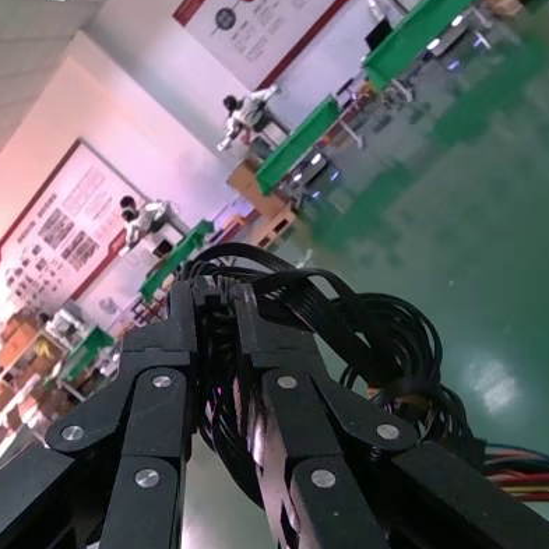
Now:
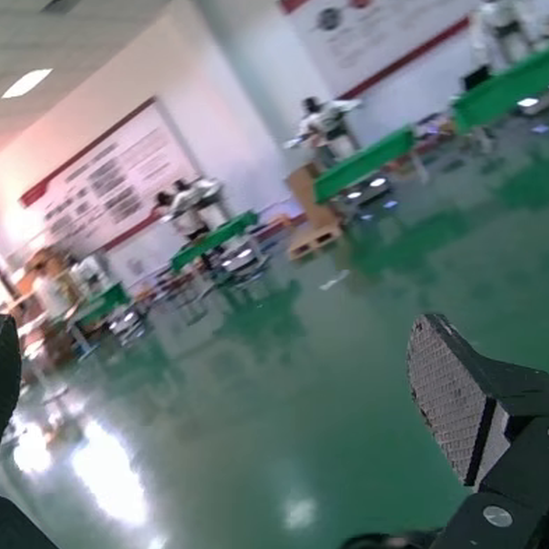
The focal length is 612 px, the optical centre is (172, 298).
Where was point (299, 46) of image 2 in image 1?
[204, 52]
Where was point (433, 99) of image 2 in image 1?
[345, 66]
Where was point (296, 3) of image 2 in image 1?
[190, 12]
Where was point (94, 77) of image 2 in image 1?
[16, 135]
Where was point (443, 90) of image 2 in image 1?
[352, 54]
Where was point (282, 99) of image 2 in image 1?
[203, 106]
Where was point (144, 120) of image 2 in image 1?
[77, 163]
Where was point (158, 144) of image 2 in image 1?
[96, 182]
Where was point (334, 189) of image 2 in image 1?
[277, 177]
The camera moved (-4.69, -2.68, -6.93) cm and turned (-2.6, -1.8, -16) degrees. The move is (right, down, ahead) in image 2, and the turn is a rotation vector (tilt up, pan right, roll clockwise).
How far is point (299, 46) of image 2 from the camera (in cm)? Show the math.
In image 1: (204, 52)
Lens distortion: small
Corrected for the turn = (204, 52) rotated by (2.6, 1.8, 16) degrees = (296, 40)
Shift in y = 40 - 46 = -6 px, too small to triangulate
Depth ~ 565.8 cm
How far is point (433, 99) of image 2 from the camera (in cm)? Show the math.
In image 1: (345, 66)
Lens distortion: small
Corrected for the turn = (345, 66) rotated by (2.6, 1.8, 16) degrees = (432, 93)
Shift in y = 93 - 99 = -6 px, too small to triangulate
Depth ~ 541.0 cm
